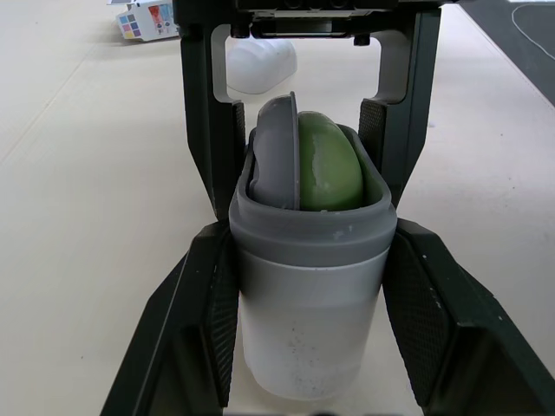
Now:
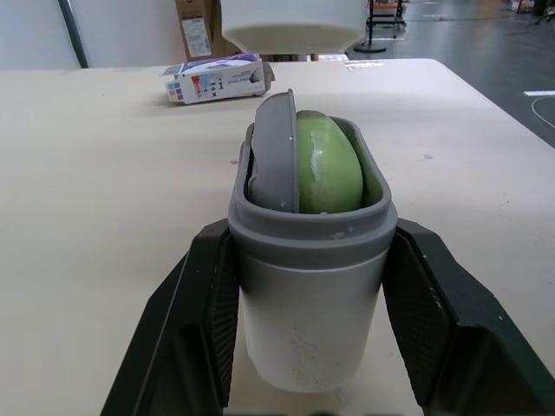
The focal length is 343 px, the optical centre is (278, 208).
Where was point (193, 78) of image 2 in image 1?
[151, 8]
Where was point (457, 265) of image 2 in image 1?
on the gripper
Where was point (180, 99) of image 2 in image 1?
[137, 35]
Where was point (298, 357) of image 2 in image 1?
moved
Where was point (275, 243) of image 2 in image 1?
moved
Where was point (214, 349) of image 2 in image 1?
on the gripper
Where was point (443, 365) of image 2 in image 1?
on the gripper
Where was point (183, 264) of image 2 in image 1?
on the gripper
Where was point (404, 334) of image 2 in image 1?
on the gripper
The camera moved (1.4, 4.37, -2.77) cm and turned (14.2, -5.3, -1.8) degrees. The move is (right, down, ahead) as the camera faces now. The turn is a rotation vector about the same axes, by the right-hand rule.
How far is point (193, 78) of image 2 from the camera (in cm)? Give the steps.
In image 1: (151, 8)
Lens distortion: small
With the camera's turn undone = (151, 8) rotated by (-14.2, 5.3, 1.8) degrees = (201, 110)
Parallax in y = 110 - 78 = 32 px
Pixels from centre = 110 - 208 = -98 px
Depth = (focal length * move down - pixels from centre * move ahead) / parallax = (343 * 4.37 - (-98) * (-2.77)) / 32 = (1498.91 - 271.46) / 32 = 1227.45 / 32 = 38.4 cm
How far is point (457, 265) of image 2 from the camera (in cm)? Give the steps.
In image 1: it moves with the camera, so can't triangulate
Depth: about 6.9 cm
